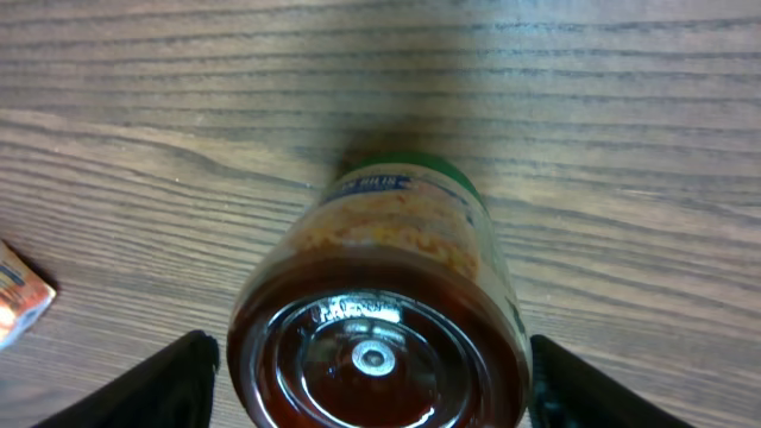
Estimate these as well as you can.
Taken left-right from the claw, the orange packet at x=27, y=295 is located 6.6 inches left.
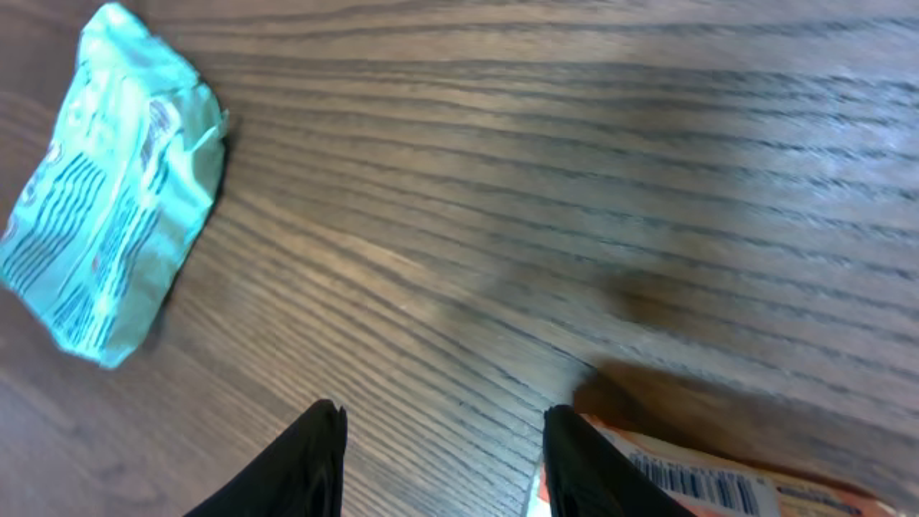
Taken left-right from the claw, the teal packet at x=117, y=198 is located 4.9 inches left.
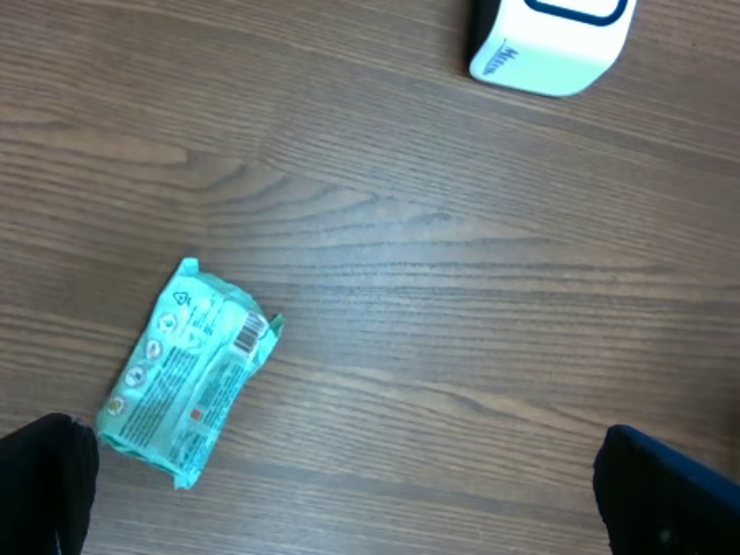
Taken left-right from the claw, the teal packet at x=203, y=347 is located 3.3 inches left.
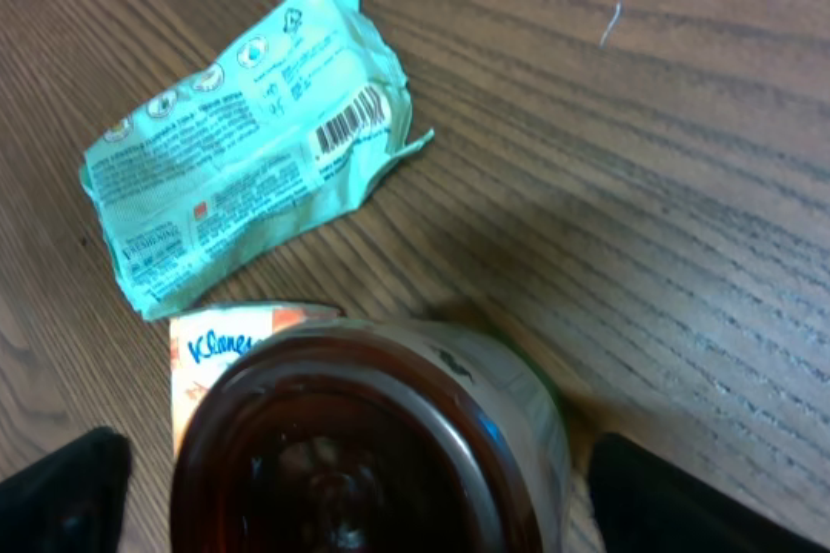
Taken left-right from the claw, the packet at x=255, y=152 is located 1.5 inches left.
